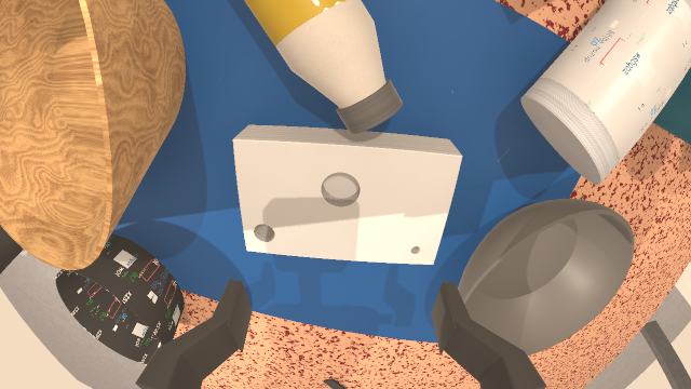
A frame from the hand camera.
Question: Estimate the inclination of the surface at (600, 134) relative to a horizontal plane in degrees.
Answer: 17

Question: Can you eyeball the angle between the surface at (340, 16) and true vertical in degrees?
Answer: 61

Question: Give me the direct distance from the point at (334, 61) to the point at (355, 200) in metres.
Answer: 0.08

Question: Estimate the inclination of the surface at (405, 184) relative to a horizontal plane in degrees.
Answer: 0

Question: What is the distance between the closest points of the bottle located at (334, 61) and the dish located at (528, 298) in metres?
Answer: 0.09

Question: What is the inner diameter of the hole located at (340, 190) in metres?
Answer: 0.02

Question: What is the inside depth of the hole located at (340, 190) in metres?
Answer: 0.01

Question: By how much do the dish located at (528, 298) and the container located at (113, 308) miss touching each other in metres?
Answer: 0.23

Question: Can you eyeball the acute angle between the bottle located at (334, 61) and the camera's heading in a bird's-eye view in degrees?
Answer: 35

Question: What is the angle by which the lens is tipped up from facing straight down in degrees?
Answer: 29

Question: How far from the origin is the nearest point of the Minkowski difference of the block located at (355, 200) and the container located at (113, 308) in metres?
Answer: 0.11

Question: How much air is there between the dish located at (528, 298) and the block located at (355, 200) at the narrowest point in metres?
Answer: 0.02

